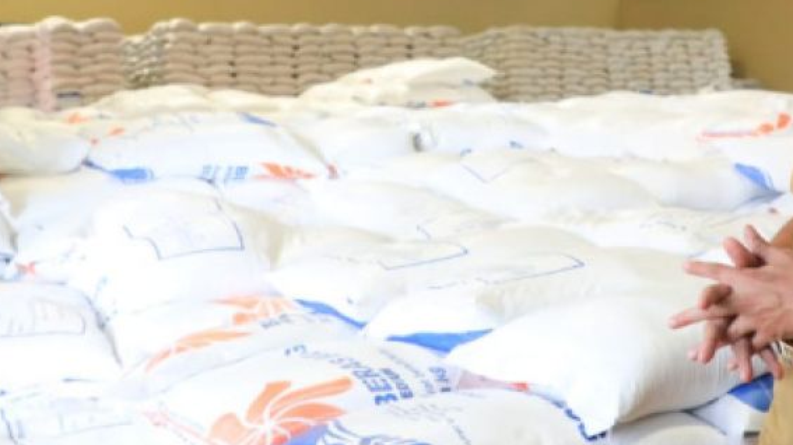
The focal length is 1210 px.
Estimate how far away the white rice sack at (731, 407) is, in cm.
183.6
